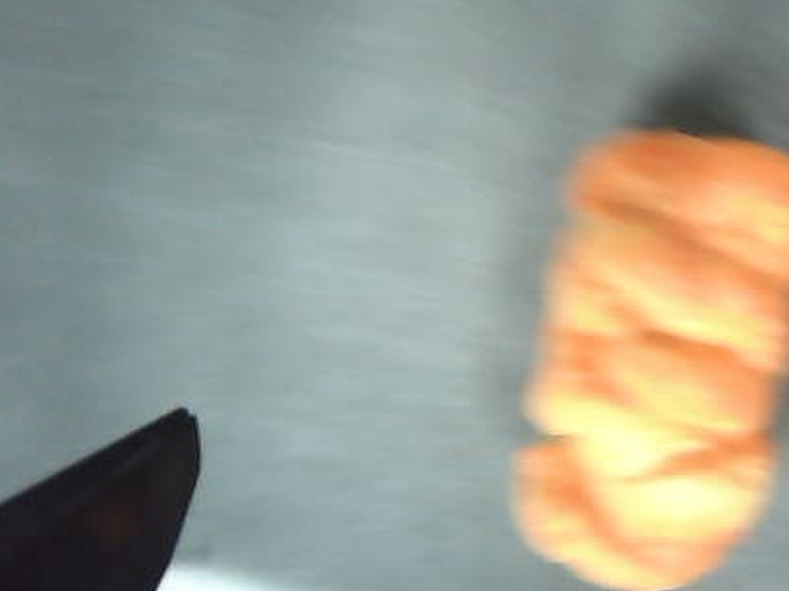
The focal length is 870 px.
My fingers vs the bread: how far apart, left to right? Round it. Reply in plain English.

The left/right gap between the gripper fingers and the bread measures 4 cm to the right.

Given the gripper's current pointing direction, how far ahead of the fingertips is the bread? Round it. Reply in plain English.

The bread lies ahead of the gripper tips, along the gripper axis, by 7 cm.

